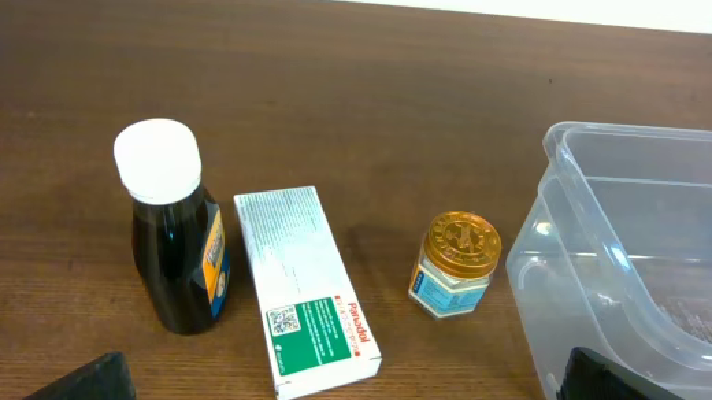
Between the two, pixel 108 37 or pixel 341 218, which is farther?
pixel 108 37

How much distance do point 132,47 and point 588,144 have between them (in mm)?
413

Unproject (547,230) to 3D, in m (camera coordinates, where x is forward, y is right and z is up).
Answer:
(0.235, 0.101, -0.016)

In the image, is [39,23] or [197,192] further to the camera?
[39,23]

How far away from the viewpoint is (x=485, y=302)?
26.6 centimetres

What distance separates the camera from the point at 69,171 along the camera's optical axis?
12.04 inches

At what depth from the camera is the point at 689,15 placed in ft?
2.011

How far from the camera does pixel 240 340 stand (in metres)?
0.232

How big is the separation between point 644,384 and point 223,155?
0.308 meters

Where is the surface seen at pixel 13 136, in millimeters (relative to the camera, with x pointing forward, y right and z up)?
(326, -255, 47)

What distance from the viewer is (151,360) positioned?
0.218 meters

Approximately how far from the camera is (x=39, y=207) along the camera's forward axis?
281mm

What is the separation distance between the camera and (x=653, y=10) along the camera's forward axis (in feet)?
1.982

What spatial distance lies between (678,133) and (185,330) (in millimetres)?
279

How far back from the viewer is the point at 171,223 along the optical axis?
7.17 inches

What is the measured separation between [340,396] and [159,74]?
33.2cm

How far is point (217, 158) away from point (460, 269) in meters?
0.202

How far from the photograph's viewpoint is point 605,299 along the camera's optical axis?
17.9 centimetres

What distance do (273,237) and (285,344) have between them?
0.065 meters

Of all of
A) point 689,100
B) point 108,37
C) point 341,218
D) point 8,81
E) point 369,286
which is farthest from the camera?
point 689,100

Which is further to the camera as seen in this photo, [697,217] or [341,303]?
[697,217]

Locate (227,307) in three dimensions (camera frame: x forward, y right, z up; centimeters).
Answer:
(24.5, -7.1, -6.0)

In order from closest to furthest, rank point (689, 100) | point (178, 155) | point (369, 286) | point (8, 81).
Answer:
point (178, 155)
point (369, 286)
point (8, 81)
point (689, 100)
